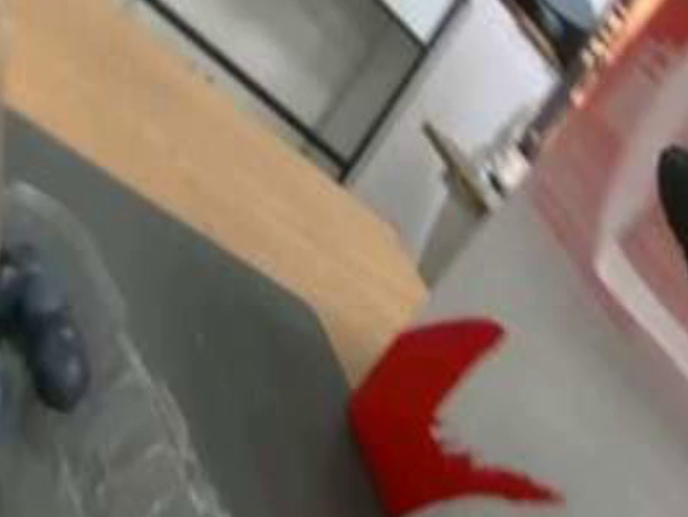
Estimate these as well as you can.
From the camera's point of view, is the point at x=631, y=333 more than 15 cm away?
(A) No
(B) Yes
B
